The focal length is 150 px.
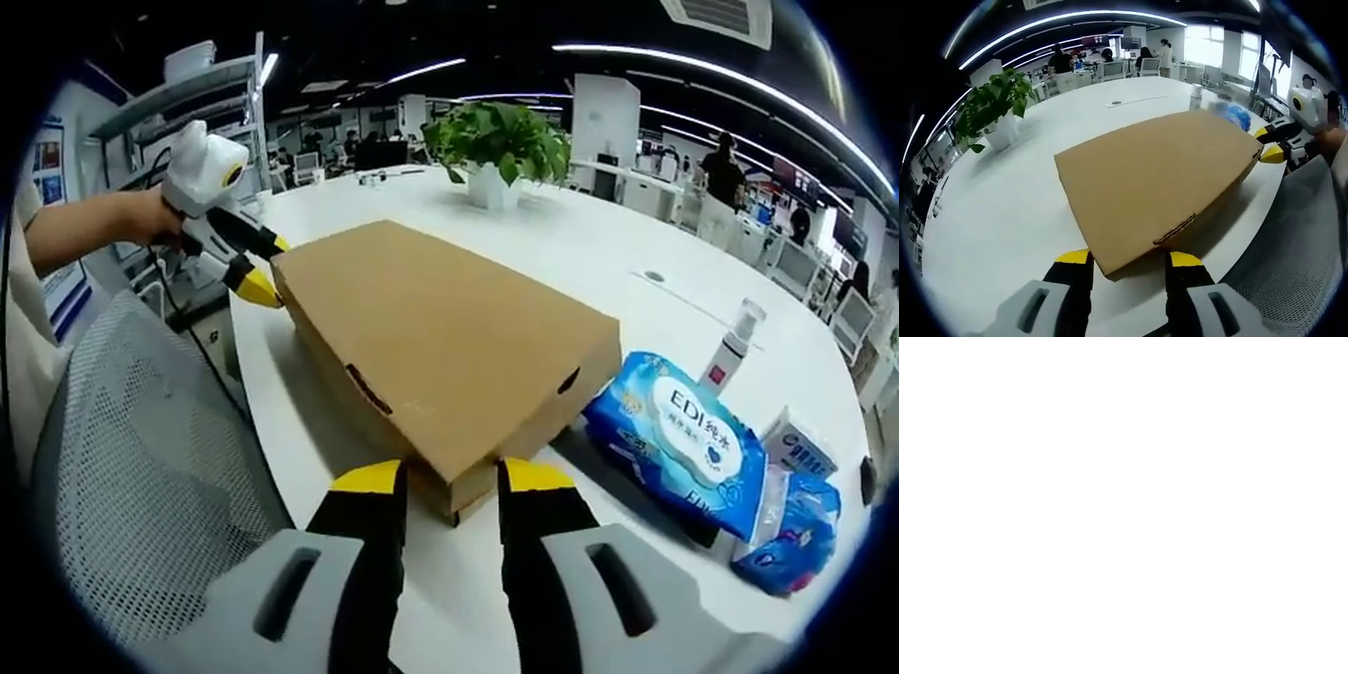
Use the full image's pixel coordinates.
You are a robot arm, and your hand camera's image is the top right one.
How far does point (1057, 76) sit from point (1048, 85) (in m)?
0.382

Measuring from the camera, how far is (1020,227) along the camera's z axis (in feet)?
0.661

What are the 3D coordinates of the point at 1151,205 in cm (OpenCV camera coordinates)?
(1.5, 1.6, 10.6)

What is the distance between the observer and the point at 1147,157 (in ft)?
0.459

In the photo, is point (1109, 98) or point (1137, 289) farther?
point (1109, 98)

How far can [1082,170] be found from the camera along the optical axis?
0.442ft

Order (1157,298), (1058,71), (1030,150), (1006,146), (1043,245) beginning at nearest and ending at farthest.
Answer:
(1157,298), (1043,245), (1030,150), (1006,146), (1058,71)

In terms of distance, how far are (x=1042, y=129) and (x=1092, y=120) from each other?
19.7cm

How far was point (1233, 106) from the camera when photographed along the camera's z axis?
0.380 metres

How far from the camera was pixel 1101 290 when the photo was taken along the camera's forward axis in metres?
0.144

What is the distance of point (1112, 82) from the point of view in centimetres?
87.5

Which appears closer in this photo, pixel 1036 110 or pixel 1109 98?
pixel 1109 98

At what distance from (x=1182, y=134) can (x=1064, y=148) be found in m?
0.292

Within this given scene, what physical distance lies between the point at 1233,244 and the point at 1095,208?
0.202m

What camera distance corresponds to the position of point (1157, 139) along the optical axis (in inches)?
6.33

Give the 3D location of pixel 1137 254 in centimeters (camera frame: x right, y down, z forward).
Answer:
(0.5, 4.4, 8.4)

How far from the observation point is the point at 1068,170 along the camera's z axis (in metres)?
0.138
